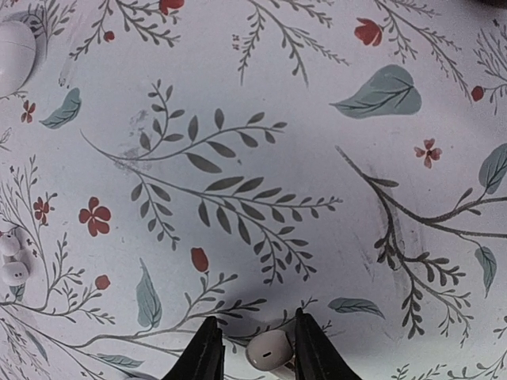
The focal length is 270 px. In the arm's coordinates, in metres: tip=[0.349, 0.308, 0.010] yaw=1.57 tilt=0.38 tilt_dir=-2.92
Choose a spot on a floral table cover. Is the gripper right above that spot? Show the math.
Floral table cover: pixel (238, 161)
Going straight down, the gripper lands at: (258, 326)
Error right in the image ≈ -0.005 m
Error up in the image ≈ 0.062 m
Image right, in the arm's axes = (cos(yaw), sin(yaw)) = (cos(1.57), sin(1.57)) = (0.001, 1.000)
Image up, in the arm's axes = (-sin(yaw), cos(yaw)) = (-1.000, 0.001)
Move = error right · image right + error up · image up = -0.005 · (0.001, 1.000) + 0.062 · (-1.000, 0.001) = (-0.062, -0.005) m
Target = tip + move = (0.349, 0.308) + (-0.062, -0.005) = (0.287, 0.303) m
Distance to move = √((-0.062)² + (-0.005)²) = 0.062 m
Lined up (within 0.02 m)? 0.062 ≥ 0.02, so no
